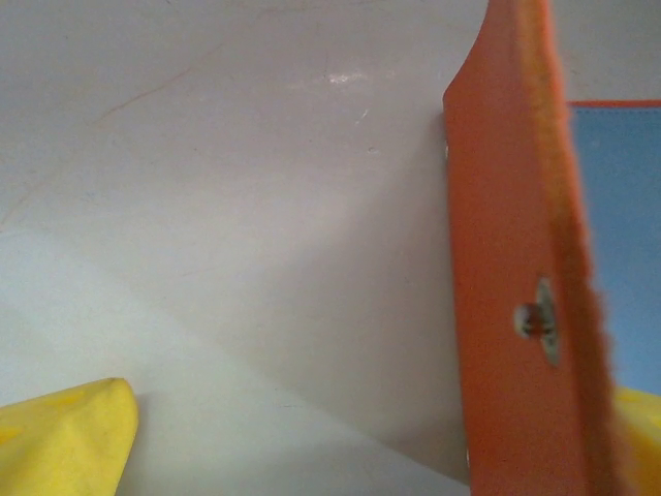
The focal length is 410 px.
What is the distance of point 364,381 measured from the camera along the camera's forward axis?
0.104m

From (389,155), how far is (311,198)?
2.4cm

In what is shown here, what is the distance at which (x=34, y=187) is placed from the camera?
0.341 feet

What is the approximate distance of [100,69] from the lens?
0.353ft

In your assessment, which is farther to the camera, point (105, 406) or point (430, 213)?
point (430, 213)

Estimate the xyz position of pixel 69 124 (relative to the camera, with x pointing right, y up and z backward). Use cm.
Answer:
(-6.9, 3.2, -10.6)

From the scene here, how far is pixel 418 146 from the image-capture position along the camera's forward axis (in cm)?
11.0

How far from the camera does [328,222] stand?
4.21 inches

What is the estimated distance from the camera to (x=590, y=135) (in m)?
0.110

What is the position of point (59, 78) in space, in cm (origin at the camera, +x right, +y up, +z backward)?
(-7.2, 4.5, -10.7)

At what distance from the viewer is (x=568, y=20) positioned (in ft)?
0.379

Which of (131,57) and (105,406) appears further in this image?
(131,57)

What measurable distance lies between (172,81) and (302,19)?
0.129ft

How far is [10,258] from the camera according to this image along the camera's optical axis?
0.102 m

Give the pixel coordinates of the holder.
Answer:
(511, 258)

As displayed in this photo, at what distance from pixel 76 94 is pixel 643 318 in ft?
0.525

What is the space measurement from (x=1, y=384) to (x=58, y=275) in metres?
0.030
